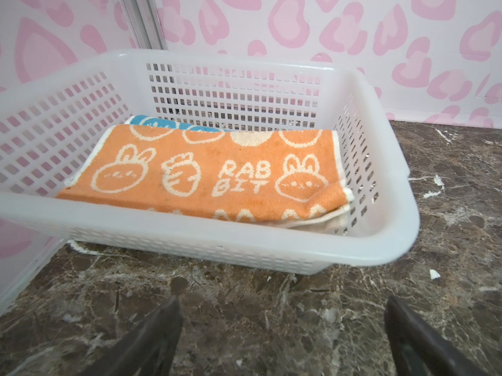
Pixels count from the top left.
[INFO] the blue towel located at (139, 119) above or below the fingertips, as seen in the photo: Above.
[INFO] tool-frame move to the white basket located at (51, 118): Left: 24 centimeters; up: 5 centimeters; forward: 17 centimeters.
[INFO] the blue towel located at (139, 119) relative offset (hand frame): Left: 18 centimeters; up: 4 centimeters; forward: 22 centimeters.
